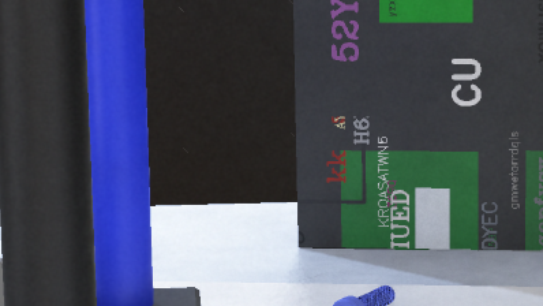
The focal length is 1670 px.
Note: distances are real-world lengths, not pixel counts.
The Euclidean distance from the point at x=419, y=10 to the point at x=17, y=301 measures 54.1 centimeters.
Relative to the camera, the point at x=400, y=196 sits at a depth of 80.6 centimeters.
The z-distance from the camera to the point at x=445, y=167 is 79.9 centimeters.
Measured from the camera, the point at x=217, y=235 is 85.6 centimeters away.
